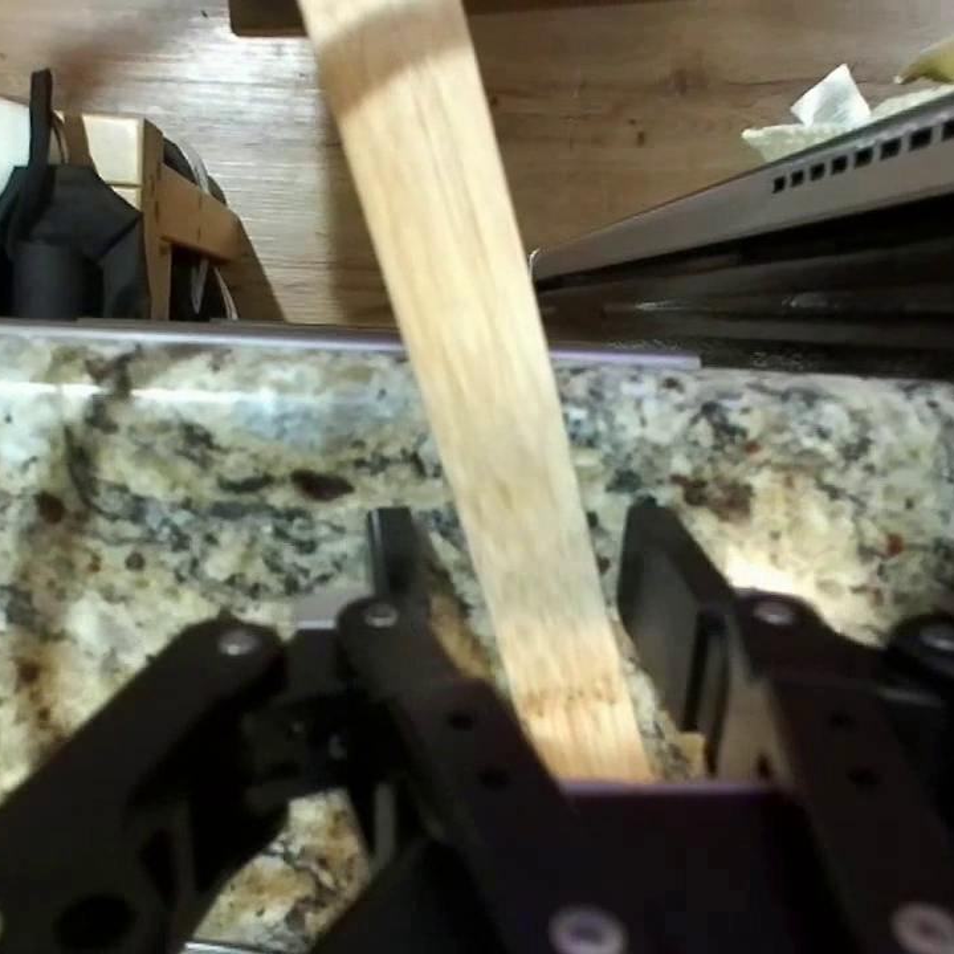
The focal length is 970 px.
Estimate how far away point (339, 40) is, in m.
0.143
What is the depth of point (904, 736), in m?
0.111
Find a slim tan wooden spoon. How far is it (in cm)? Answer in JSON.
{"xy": [484, 358], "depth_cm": 15.4}
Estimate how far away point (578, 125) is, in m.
0.971
